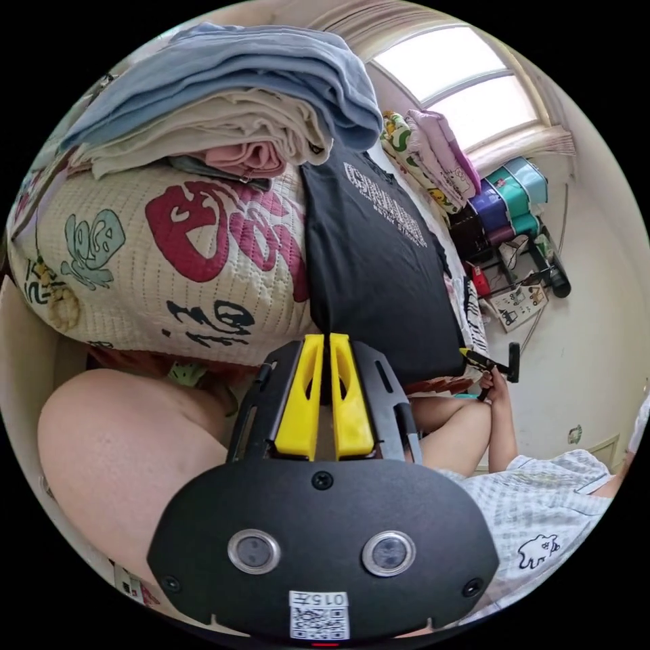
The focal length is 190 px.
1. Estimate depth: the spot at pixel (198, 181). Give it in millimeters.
134 mm.
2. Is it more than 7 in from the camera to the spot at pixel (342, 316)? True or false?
True.
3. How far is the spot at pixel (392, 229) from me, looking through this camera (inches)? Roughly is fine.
15 in.
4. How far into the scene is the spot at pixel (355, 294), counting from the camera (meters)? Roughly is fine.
0.24 m.
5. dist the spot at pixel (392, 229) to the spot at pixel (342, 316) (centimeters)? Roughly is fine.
31 cm.
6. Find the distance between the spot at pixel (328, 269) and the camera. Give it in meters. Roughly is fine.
0.22 m.
